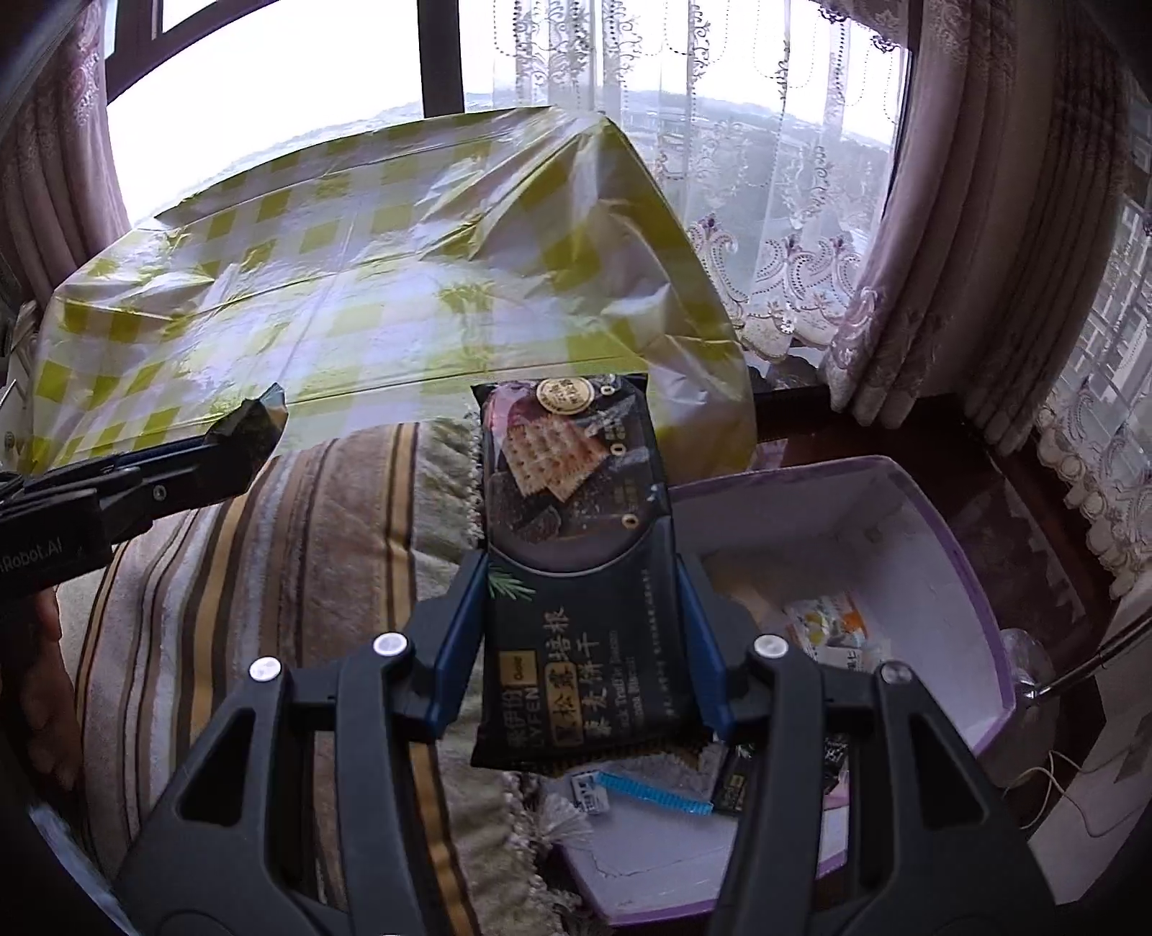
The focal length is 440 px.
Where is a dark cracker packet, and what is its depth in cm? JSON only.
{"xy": [577, 547], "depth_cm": 11.7}
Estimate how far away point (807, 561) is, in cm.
36.3
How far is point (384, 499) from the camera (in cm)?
18.2
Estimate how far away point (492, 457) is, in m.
0.133
